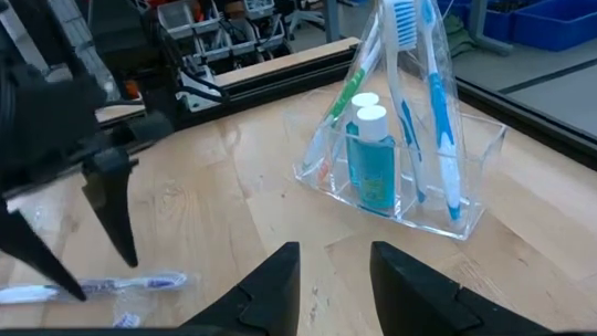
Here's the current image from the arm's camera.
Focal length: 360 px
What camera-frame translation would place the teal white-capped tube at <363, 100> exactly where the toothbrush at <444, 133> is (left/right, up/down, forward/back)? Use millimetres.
67mm right / 27mm down / 0mm forward
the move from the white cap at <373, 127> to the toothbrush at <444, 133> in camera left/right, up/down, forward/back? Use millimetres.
62mm right / 1mm down / 16mm forward
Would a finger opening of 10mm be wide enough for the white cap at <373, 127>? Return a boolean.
false
